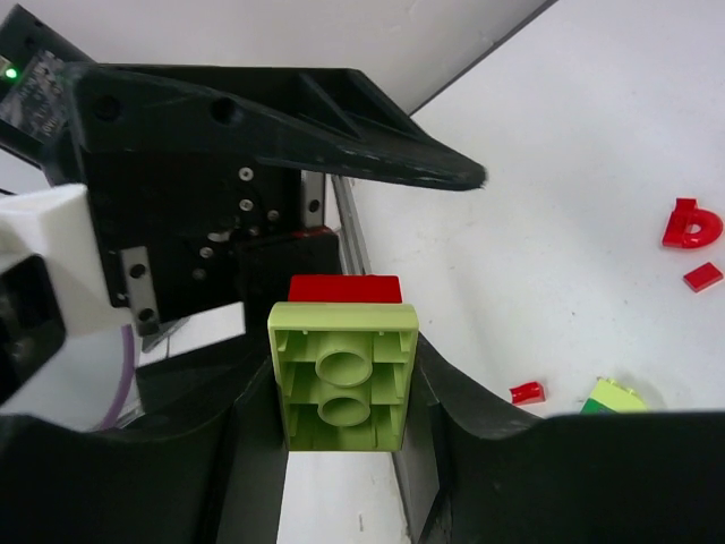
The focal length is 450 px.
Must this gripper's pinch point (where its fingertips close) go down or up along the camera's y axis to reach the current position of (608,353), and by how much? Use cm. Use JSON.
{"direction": "down", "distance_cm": 5.4}

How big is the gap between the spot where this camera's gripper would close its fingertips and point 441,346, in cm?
40.4

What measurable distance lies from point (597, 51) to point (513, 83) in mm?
112

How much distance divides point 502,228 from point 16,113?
0.484 meters

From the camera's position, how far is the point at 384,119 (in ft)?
0.539

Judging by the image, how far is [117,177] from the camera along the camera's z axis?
15.0 cm

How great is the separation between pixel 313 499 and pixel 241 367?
1.703 feet

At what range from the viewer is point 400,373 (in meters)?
0.116

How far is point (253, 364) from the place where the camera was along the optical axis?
10.5cm

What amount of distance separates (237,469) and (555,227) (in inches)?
19.78

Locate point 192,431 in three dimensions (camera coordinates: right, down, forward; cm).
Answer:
(-2.5, 2.2, 6.4)

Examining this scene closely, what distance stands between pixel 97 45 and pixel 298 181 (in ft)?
2.169

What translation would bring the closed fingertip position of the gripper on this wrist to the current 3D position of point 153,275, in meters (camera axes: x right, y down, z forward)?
(-0.077, -0.019, 0.025)

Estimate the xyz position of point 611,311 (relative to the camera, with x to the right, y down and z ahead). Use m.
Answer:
(0.239, 0.035, 0.431)

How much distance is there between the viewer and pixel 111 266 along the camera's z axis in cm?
16.4

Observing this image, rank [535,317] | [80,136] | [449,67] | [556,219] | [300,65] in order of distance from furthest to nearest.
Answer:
[449,67], [300,65], [556,219], [535,317], [80,136]

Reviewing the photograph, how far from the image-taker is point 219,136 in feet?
0.456

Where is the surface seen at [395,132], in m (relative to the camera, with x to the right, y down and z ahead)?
(0.011, -0.050, 0.156)

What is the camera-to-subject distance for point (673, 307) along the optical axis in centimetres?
39.9

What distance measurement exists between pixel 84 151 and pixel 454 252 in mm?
488

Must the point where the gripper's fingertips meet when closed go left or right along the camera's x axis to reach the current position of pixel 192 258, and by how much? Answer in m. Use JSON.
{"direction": "left", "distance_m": 0.065}

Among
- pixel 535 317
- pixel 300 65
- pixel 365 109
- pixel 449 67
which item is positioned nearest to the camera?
pixel 365 109

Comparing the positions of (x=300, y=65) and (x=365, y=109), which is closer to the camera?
(x=365, y=109)

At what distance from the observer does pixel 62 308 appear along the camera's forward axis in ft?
0.537

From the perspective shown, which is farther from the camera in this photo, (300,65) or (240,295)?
(300,65)

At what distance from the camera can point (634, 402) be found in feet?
1.182
